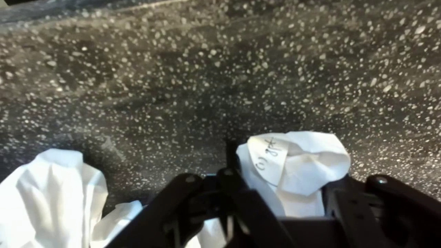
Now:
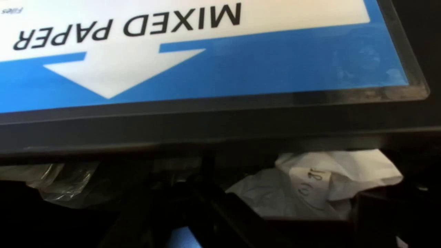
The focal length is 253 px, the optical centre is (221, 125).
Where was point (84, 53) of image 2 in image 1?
out of view
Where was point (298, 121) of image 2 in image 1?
out of view
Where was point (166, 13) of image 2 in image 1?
out of view
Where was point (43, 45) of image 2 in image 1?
out of view
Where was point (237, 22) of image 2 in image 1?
out of view
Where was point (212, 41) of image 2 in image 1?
out of view
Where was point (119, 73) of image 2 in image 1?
out of view
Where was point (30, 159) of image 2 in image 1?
out of view
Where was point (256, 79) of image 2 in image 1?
out of view
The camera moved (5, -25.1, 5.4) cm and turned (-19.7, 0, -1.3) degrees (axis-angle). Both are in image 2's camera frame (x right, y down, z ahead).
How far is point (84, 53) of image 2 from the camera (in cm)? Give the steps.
In image 1: out of view, so can't triangulate
Estimated depth ≈ 14.5 cm
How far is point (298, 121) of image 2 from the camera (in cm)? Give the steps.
In image 1: out of view, so can't triangulate
Estimated depth ≈ 10.8 cm
